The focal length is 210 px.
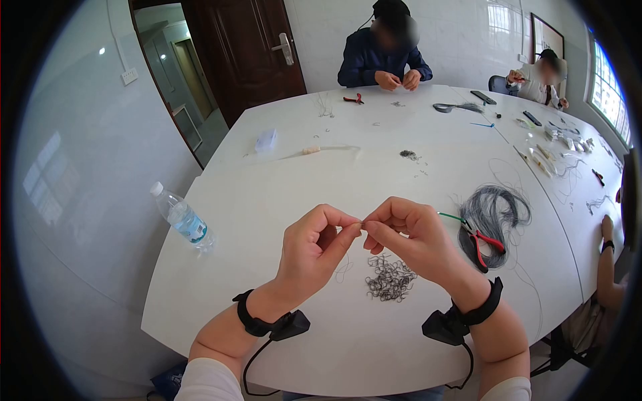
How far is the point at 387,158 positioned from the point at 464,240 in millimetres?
291

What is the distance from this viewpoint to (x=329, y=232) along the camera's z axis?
0.779 ft

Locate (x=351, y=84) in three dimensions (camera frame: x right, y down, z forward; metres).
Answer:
(0.131, -0.592, 0.922)

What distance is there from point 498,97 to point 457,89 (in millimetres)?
291

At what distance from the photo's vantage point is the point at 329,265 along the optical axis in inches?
8.32

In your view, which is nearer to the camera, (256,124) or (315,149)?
(315,149)

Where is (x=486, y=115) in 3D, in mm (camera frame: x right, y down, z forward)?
(698, -368, 626)

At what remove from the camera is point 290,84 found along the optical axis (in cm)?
149.3

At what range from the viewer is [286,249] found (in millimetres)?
210

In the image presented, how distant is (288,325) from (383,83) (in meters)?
0.929

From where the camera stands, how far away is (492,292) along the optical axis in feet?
0.517

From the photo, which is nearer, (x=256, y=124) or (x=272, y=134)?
(x=272, y=134)

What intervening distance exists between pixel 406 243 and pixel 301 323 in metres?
0.186

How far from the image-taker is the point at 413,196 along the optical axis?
1.424 feet

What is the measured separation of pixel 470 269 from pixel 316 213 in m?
0.179

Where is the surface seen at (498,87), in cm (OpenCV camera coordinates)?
(146.3, -95.2, 105.4)

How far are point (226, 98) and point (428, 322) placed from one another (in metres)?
1.966

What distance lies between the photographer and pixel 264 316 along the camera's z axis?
21.7cm

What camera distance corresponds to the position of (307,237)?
202mm

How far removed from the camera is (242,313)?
0.222 metres

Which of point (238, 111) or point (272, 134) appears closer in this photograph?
point (272, 134)

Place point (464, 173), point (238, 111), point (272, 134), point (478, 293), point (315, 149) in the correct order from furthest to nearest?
point (238, 111), point (272, 134), point (315, 149), point (464, 173), point (478, 293)

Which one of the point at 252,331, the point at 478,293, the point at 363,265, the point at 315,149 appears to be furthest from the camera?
the point at 315,149
